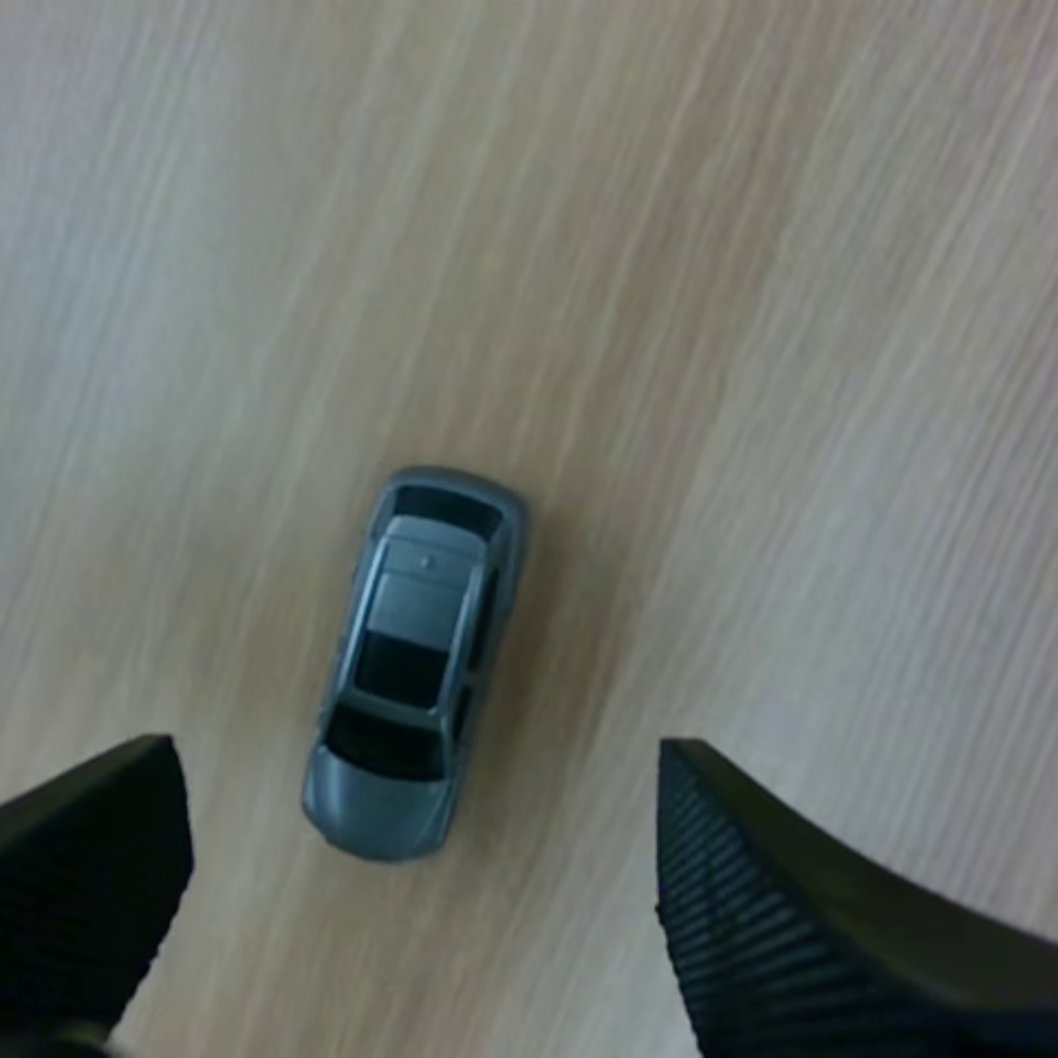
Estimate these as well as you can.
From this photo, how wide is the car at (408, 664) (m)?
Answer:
0.026 m.
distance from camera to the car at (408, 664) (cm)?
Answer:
13.7 cm.
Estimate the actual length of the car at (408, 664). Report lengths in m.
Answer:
0.068 m.
